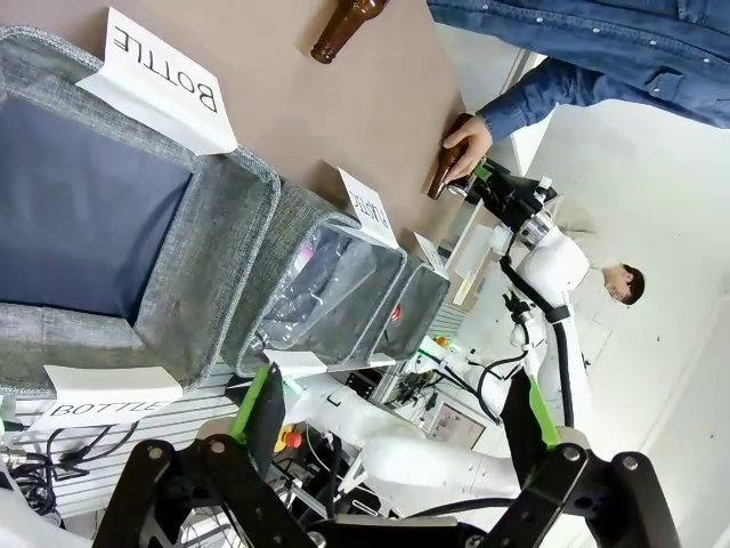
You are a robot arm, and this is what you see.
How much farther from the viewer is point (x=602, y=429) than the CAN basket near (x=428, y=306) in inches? Approx. 76.7in
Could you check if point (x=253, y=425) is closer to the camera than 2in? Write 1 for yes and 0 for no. 0
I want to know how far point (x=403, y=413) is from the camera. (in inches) Approx. 91.8in
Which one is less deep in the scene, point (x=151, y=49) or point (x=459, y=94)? Point (x=151, y=49)
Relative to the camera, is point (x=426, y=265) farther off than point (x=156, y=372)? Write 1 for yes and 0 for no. 1
